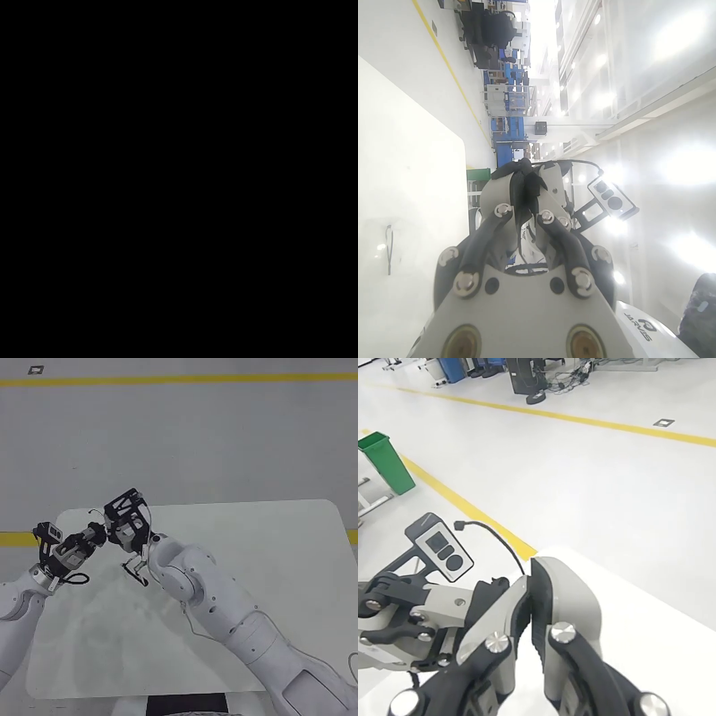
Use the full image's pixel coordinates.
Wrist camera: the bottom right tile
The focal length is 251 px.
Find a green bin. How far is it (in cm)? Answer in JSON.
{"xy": [384, 460], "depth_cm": 210.4}
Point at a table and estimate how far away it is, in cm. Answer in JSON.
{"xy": [708, 687], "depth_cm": 31.4}
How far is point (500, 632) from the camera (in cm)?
8.8
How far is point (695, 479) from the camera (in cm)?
154.2
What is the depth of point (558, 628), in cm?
8.8
